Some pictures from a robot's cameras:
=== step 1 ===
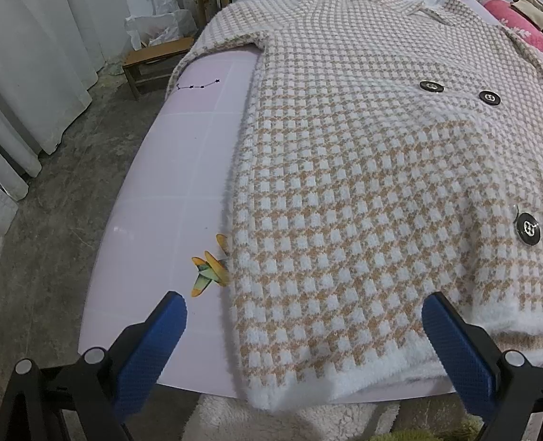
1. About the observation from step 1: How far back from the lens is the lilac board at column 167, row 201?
229 mm.
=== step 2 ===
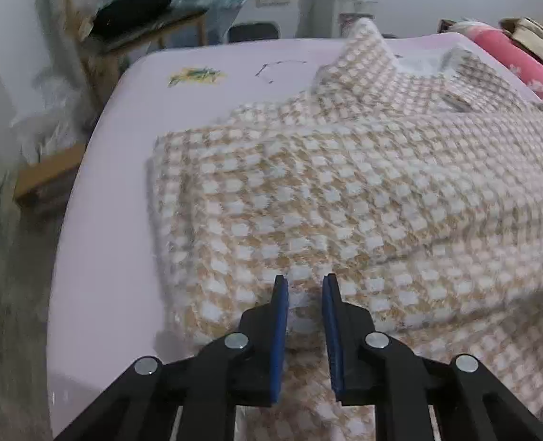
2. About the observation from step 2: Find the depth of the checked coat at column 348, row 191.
150 mm.
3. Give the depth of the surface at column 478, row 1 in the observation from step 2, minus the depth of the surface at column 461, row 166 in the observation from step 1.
968 mm.
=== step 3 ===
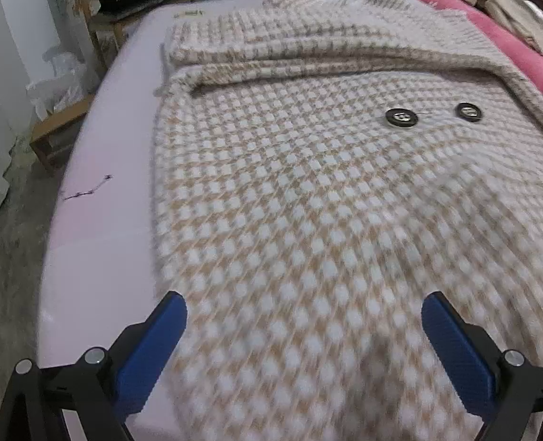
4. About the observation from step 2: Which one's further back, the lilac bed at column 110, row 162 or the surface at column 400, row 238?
The lilac bed at column 110, row 162.
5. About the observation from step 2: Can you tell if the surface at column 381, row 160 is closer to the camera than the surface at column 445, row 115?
Yes.
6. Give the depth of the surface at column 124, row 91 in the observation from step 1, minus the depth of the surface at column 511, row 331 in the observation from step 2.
1009 mm.
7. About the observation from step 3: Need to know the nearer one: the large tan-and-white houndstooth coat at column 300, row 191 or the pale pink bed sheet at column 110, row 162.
The large tan-and-white houndstooth coat.
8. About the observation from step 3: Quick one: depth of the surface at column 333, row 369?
115 mm.
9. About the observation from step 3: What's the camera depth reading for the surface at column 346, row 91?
231 mm.
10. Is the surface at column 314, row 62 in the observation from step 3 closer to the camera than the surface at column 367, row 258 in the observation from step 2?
No.
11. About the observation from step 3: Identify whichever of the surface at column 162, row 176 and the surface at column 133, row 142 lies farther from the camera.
The surface at column 133, row 142.
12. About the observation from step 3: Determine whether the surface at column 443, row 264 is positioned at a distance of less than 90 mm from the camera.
No.
